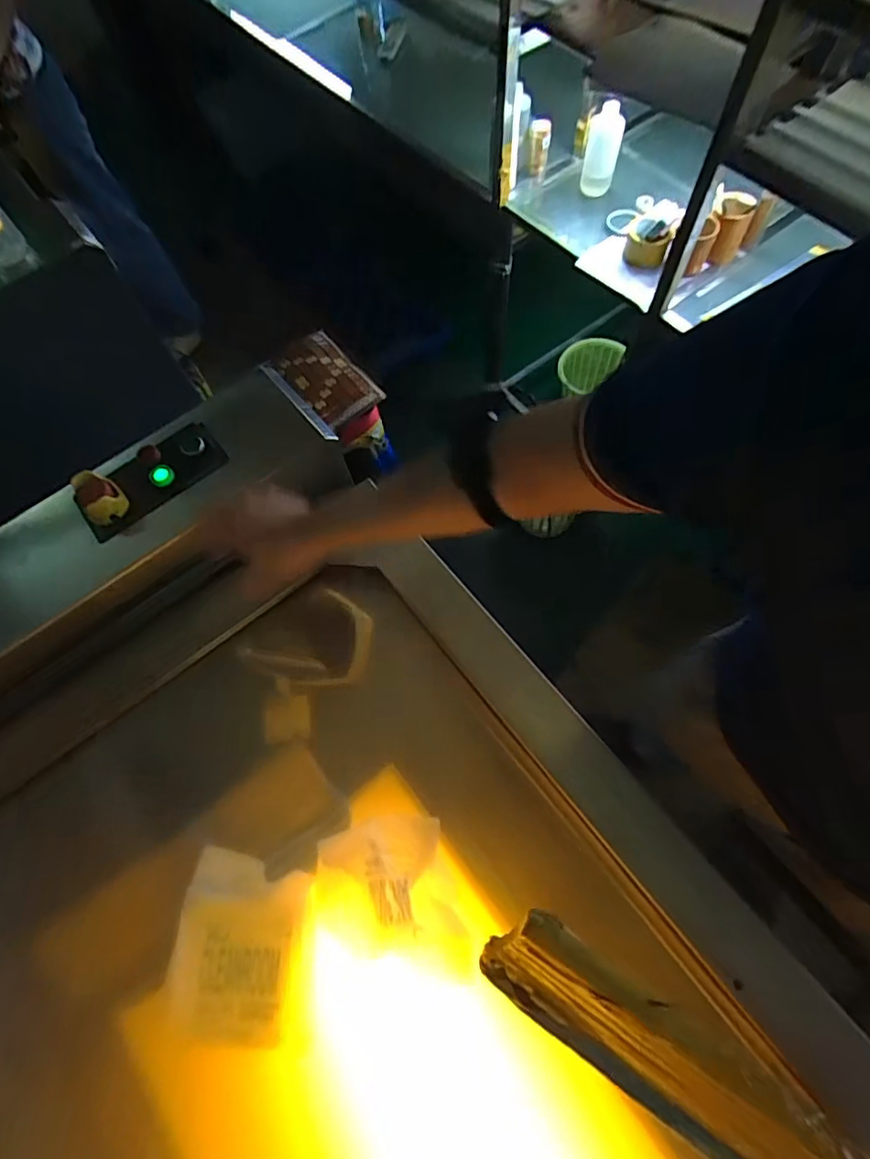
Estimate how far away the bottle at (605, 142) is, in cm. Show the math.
Endpoints: (612, 98), (592, 198)
True size ≈ 22.4 cm
Size in pixels = sqrt((612 - 592)^2 + (198 - 98)^2) = 102 px
Focal length ≈ 530 px
Depth = focal length * true size / size in pixels = 530 * 22.4 / 102 = 116.4 cm
